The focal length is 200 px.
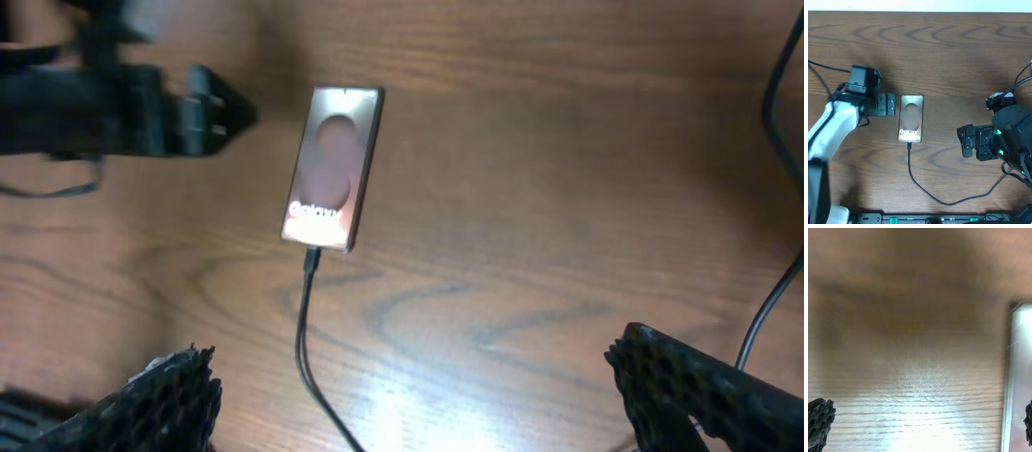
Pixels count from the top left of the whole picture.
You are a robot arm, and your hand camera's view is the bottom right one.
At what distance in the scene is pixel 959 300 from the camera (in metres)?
0.152

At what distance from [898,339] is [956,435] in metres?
0.088

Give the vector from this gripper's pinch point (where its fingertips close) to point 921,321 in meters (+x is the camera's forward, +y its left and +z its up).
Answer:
(0.055, 0.003, 0.047)

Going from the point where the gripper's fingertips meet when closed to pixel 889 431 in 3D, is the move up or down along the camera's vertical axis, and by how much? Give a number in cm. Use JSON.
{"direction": "down", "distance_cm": 3.5}

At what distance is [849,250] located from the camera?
0.143m

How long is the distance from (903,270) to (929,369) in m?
0.075

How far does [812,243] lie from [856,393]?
0.109 m

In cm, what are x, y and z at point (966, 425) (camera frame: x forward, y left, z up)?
(15.7, -3.7, -6.8)

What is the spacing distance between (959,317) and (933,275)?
0.122 ft

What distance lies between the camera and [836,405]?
0.484 ft

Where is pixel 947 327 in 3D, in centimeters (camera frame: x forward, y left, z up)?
(15.2, -2.1, 0.9)

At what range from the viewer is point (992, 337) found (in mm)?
156

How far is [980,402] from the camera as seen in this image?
0.158 metres

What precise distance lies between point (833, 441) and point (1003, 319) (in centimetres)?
15.7

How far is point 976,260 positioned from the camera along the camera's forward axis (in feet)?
0.500

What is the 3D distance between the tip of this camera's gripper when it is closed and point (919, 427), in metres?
0.068

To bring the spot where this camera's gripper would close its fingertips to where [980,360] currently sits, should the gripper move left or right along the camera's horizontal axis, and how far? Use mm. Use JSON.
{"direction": "right", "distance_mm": 43}

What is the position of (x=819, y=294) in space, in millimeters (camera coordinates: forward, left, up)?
(143, 69, 31)

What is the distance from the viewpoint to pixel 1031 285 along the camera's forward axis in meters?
0.157

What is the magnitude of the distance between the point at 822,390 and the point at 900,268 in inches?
4.07

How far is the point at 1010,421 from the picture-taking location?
0.160 m

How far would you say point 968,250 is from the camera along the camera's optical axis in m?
0.151
